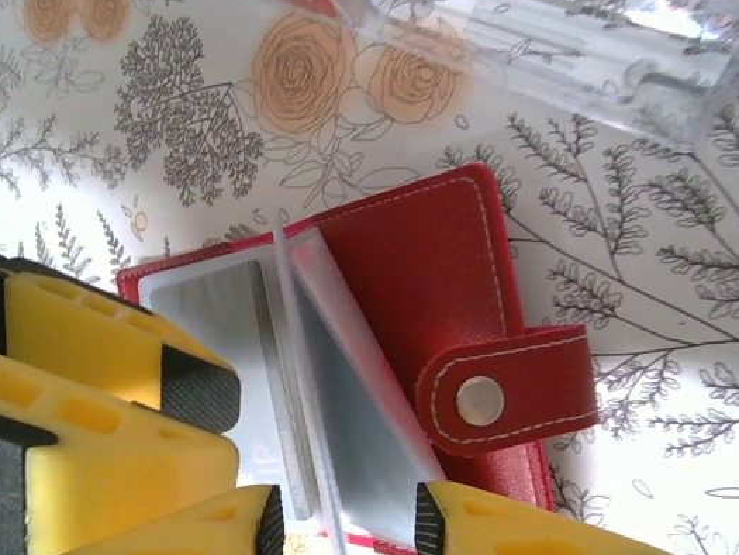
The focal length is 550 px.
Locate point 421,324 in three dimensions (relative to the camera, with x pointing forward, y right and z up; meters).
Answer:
(0.145, 0.013, -0.012)

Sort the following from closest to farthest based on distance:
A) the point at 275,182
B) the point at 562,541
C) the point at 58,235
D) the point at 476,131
the point at 562,541, the point at 476,131, the point at 275,182, the point at 58,235

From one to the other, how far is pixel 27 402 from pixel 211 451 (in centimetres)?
3.1

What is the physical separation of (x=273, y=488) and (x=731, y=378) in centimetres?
10.7

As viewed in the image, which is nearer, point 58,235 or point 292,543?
point 292,543

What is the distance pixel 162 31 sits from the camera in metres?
0.209

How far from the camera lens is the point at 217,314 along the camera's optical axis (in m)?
0.176

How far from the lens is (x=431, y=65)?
0.520 feet

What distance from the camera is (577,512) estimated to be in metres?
0.144

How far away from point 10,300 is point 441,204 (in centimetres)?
10.6

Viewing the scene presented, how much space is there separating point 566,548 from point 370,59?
142mm

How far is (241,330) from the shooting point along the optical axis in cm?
17.3

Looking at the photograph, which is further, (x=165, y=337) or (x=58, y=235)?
(x=58, y=235)

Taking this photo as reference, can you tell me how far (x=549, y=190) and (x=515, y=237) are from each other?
0.048 feet

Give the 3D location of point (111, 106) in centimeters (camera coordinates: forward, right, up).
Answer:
(22.4, -10.7, 7.1)

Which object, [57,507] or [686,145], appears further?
[686,145]

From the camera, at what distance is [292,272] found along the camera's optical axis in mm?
154

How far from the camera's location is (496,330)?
5.24 inches

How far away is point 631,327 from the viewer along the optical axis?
13.7 centimetres

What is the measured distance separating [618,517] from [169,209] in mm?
181

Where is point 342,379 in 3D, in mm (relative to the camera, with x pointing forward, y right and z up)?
(151, -7, -28)

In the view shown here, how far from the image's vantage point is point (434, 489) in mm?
84

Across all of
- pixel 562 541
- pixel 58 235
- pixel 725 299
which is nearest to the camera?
pixel 562 541
